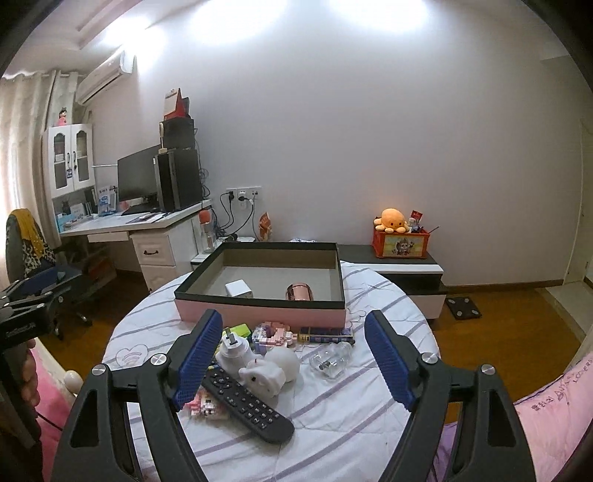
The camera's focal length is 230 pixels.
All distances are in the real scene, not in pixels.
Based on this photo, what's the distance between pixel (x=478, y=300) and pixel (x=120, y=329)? ~208.2 cm
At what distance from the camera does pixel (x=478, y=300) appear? ~134.3 cm
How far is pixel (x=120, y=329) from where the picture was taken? ~31.9 cm
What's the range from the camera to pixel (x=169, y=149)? ~110.8 cm
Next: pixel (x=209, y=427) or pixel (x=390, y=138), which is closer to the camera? Pixel (x=209, y=427)
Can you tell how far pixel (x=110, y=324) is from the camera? ~127.8 cm
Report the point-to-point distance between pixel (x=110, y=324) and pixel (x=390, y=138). ~235.3 cm
